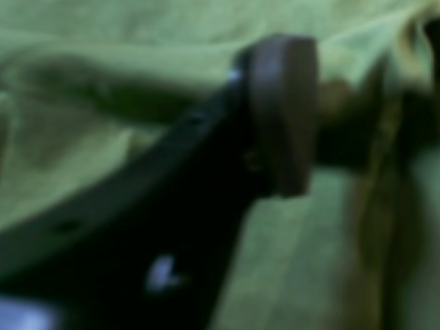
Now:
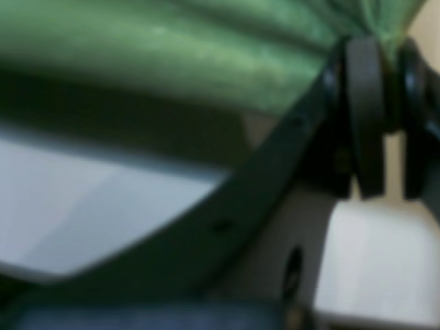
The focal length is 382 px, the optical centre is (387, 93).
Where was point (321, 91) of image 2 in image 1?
on the gripper
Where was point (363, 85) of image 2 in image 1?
moved
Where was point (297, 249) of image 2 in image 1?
on the gripper
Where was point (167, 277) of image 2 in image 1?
on the gripper
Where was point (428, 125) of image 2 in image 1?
on the gripper
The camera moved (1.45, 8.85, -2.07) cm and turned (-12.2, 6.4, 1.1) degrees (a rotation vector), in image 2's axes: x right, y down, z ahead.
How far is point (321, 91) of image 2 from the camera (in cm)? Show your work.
Same point in image 1: it moves with the camera, so can't triangulate
Depth ≈ 9.5 cm
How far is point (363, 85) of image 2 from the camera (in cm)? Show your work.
Same point in image 1: it moved, so can't triangulate
Depth ≈ 9.3 cm
